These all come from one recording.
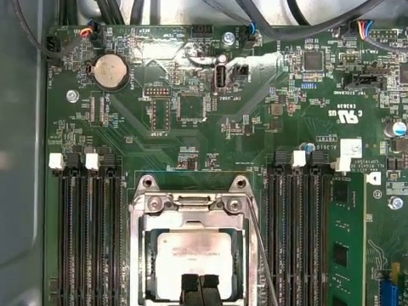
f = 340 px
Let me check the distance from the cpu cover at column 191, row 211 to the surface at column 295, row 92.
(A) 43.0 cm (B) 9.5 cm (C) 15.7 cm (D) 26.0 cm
(B) 9.5 cm
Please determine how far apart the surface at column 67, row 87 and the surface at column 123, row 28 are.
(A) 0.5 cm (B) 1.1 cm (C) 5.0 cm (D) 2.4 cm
(C) 5.0 cm
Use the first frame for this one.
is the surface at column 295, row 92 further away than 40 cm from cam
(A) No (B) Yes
(A) No
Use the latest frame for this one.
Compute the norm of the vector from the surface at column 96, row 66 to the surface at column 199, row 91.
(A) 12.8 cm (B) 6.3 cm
(B) 6.3 cm
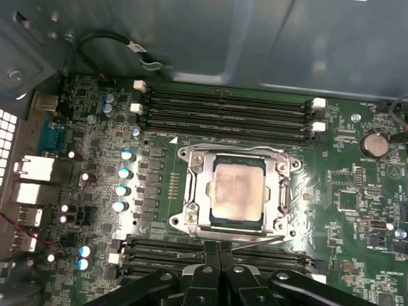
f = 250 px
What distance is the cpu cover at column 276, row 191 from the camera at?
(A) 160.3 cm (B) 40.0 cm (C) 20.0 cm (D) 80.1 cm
(C) 20.0 cm
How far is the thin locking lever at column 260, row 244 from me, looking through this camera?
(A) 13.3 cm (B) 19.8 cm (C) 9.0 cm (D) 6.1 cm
(B) 19.8 cm
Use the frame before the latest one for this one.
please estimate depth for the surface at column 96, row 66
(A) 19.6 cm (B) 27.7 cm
(A) 19.6 cm
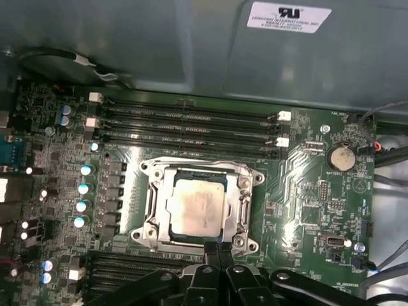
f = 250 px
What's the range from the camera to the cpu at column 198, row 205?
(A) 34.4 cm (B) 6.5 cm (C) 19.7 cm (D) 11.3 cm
(C) 19.7 cm
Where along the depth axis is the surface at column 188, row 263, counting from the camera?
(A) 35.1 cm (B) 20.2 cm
(B) 20.2 cm
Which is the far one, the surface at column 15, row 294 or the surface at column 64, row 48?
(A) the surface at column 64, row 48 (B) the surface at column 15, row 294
(B) the surface at column 15, row 294
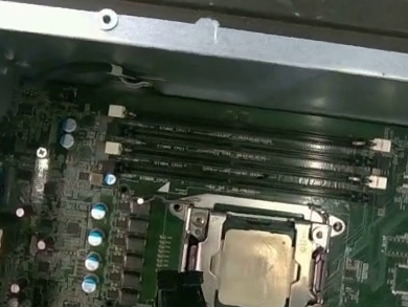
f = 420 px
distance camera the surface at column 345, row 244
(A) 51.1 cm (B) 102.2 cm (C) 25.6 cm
(C) 25.6 cm
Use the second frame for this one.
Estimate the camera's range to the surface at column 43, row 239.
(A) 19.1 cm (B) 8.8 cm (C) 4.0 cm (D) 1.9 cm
(A) 19.1 cm
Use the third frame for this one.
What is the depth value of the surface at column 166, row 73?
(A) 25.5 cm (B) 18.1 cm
(B) 18.1 cm
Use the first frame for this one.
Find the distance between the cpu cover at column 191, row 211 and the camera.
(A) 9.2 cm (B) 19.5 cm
(B) 19.5 cm
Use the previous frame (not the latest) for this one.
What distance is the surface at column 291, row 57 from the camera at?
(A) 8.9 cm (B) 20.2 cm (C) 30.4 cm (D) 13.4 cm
(D) 13.4 cm
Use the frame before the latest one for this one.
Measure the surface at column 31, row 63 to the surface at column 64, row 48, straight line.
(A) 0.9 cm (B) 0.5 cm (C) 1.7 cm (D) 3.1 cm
(D) 3.1 cm
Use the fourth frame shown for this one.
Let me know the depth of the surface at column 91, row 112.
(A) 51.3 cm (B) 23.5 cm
(B) 23.5 cm
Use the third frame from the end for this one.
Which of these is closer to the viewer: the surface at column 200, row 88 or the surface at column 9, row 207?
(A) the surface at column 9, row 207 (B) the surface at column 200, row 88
(A) the surface at column 9, row 207
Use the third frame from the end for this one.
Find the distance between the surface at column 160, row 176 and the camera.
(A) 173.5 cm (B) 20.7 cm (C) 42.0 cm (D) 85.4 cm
(B) 20.7 cm
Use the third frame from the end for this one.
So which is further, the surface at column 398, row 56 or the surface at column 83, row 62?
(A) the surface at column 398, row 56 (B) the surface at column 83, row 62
(B) the surface at column 83, row 62
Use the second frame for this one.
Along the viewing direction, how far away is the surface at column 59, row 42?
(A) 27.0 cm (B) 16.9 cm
(B) 16.9 cm
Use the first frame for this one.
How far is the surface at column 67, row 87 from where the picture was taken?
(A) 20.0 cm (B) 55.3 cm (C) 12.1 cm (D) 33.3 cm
(A) 20.0 cm
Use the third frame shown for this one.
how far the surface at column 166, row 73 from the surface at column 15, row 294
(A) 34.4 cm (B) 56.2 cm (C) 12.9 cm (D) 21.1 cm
(D) 21.1 cm
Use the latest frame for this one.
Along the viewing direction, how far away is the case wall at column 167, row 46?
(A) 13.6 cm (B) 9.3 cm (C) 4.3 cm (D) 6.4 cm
(B) 9.3 cm
